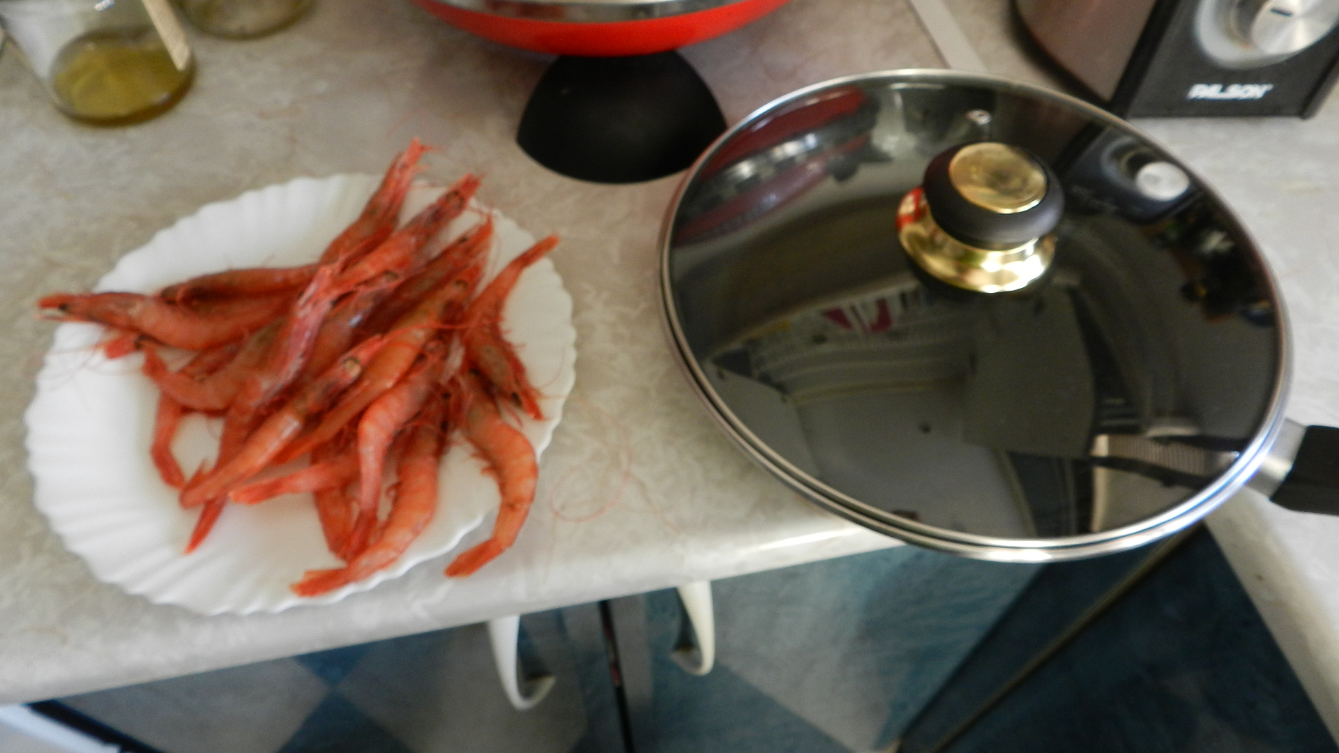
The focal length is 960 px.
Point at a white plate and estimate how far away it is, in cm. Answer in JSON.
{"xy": [277, 530], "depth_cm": 40.3}
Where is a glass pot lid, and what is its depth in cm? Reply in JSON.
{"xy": [972, 366], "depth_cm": 38.2}
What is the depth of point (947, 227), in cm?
39.4
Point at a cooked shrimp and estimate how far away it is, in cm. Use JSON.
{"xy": [169, 318], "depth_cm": 45.0}
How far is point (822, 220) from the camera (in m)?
0.420
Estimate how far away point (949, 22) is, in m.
0.612
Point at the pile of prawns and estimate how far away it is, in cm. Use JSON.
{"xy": [342, 376], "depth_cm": 44.8}
